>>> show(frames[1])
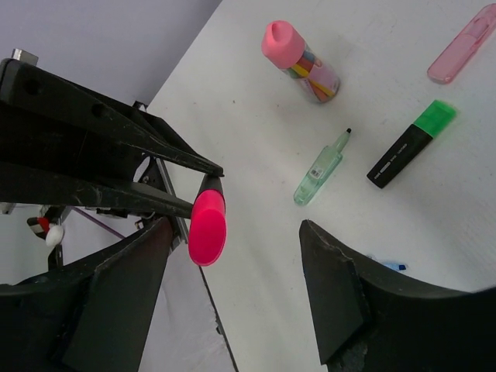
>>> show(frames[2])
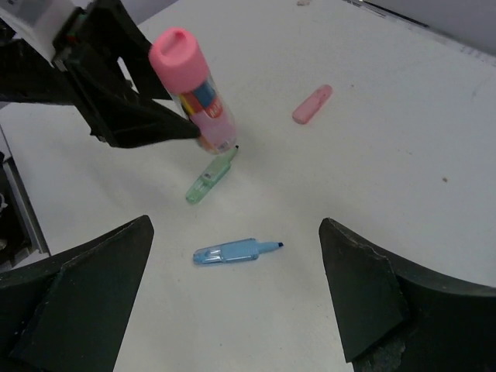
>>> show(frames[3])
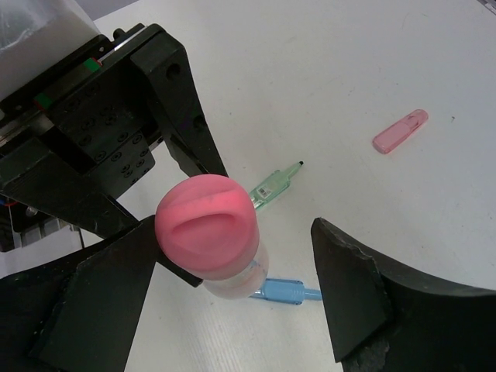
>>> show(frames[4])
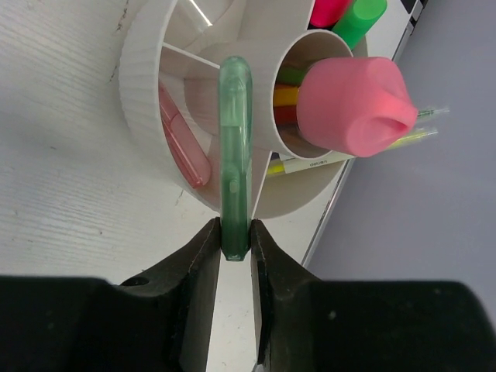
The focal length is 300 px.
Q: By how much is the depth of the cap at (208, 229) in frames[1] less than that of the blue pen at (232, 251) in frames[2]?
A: 258 mm.
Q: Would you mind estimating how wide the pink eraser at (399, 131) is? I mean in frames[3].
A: 26 mm.
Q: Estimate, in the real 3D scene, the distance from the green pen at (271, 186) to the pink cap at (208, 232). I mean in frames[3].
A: 282 mm.
